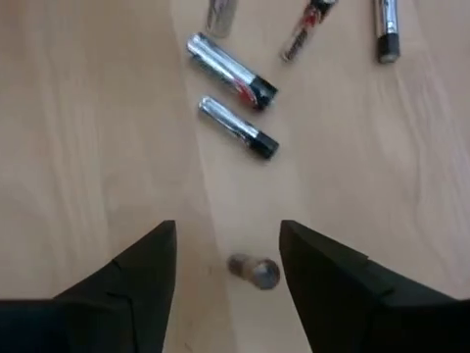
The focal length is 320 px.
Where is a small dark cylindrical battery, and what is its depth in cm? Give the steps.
Pixel: (255, 91)
Edge pixels: (188, 42), (270, 102)
Apparent span = sqrt((270 - 188)**2 + (102 - 42)**2) = 102 px
Actual span ~ 5.0 cm
Depth = focal length * actual span / apparent span = 320 * 5.0 / 102 = 15.7 cm
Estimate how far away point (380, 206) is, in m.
0.156
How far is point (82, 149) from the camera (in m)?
0.151
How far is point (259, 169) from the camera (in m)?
0.155
